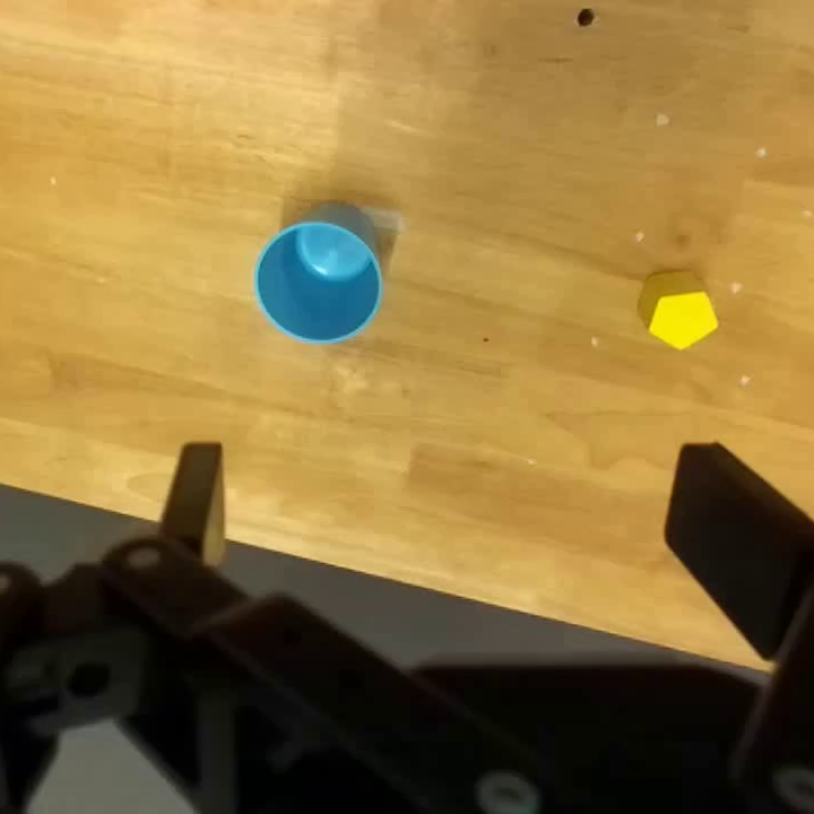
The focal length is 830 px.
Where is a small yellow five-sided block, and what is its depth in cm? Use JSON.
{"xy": [684, 320], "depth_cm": 54.2}
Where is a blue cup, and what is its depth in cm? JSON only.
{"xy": [319, 283], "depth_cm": 59.7}
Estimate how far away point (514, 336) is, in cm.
60.2
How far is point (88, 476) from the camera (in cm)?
74.5
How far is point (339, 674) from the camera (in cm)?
8.4
